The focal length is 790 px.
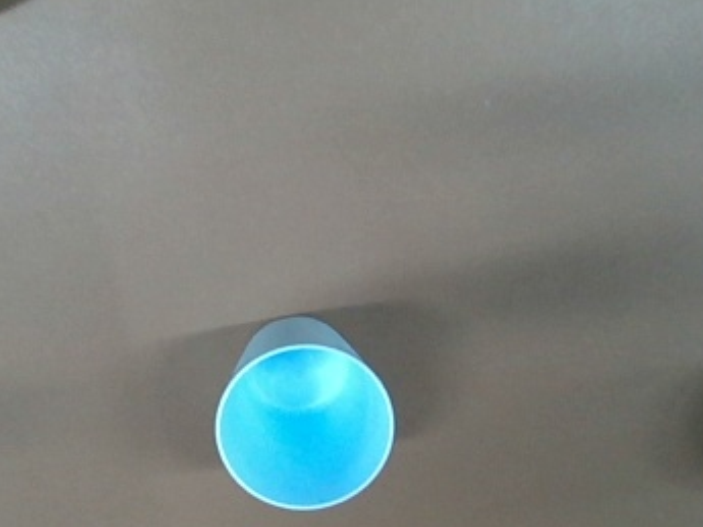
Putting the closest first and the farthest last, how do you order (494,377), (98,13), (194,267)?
(98,13) → (194,267) → (494,377)

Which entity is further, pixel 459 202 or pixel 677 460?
pixel 677 460

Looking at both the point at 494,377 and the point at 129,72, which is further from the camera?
the point at 494,377

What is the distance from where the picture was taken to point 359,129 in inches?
15.65

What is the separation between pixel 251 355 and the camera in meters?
0.363

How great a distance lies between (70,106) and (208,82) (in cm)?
6.9

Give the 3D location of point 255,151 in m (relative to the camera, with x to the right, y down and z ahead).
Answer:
(-0.048, -0.055, 0.394)

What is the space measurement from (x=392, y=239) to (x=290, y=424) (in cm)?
11.0

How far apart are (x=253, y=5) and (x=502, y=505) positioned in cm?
29.9

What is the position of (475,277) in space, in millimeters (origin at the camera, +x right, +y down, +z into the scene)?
(63, 8, 420)

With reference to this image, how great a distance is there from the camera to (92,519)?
426 mm

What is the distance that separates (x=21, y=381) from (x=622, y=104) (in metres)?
0.339

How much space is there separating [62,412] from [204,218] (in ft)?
0.437

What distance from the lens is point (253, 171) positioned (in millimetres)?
396

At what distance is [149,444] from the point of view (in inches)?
16.55

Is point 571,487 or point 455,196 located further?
point 571,487

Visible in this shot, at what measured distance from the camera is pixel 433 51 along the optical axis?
394mm

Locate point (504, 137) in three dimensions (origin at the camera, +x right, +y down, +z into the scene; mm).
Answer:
(74, -62, 406)

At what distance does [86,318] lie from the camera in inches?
15.83

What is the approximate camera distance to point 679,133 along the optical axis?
0.415 metres

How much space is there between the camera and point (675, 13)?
15.85 inches

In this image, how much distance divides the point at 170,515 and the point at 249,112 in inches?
8.92

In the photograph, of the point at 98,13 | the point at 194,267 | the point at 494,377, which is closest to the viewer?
the point at 98,13
